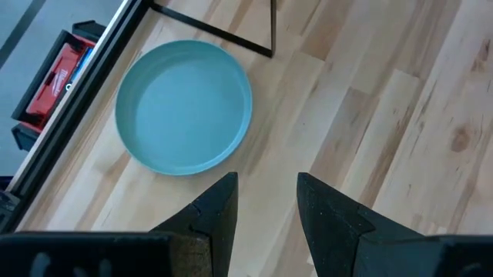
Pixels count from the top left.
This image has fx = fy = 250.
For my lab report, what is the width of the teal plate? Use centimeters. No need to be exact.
19
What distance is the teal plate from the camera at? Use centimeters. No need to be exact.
35
